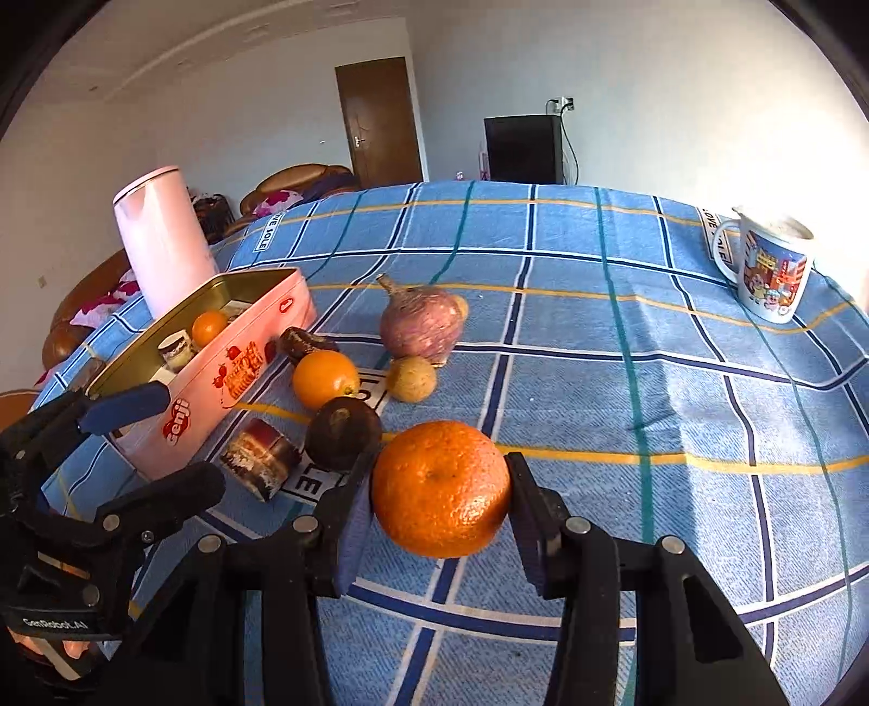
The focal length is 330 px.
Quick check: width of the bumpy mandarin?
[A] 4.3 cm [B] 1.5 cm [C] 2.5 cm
[A]
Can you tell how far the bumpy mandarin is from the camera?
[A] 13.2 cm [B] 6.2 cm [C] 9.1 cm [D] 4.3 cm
[C]
